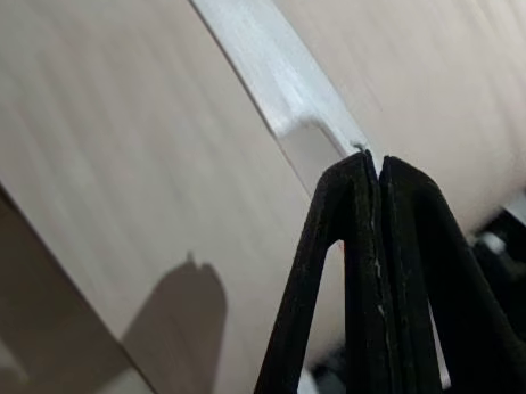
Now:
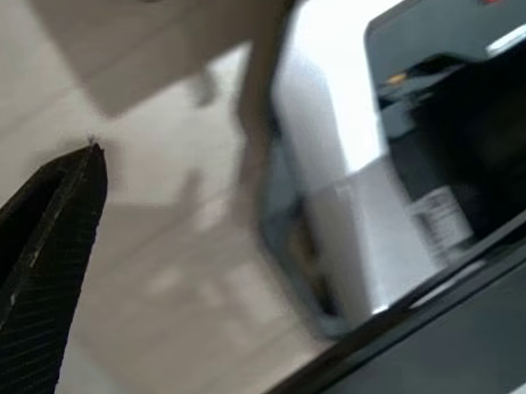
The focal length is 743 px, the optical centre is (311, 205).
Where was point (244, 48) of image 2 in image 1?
hidden
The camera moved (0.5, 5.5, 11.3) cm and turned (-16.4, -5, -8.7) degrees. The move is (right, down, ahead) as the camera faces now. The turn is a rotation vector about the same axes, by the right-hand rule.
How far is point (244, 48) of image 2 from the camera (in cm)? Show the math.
Same point in image 1: hidden, so can't triangulate
Estimated depth ≈ 97.5 cm
